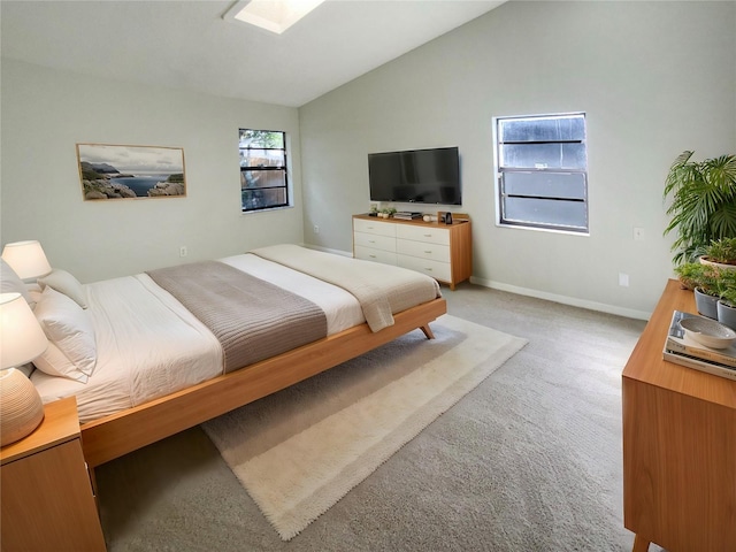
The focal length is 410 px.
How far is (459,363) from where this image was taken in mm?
2924

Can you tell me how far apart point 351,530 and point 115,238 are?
4606 millimetres

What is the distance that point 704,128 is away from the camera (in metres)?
3.07

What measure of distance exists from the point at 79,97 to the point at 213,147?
1566 millimetres

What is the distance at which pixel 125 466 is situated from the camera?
2.03 meters

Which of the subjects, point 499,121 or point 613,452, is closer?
point 613,452

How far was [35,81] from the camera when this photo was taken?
162 inches

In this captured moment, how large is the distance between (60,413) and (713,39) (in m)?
4.46

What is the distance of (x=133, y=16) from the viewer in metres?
3.45

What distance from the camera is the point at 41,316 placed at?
1.88 m

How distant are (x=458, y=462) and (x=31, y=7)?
14.3ft

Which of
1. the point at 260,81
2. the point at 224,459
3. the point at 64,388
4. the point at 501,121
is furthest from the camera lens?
the point at 260,81

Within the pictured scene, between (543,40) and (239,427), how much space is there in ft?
13.5

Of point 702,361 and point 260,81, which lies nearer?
point 702,361

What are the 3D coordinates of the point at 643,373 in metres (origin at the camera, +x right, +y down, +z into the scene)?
(0.89, 0.32, 1.34)

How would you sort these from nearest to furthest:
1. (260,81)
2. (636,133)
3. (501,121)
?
1. (636,133)
2. (501,121)
3. (260,81)

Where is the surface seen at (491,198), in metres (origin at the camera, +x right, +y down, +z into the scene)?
(1.35, -0.85, 4.50)

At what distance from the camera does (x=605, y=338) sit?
3.29m

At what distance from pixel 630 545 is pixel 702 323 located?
0.86 meters

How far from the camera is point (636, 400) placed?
51.4 inches

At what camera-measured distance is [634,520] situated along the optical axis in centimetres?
138

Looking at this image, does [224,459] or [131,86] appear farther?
[131,86]

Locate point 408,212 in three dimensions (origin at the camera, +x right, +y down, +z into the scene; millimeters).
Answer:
(529, -827, 5340)
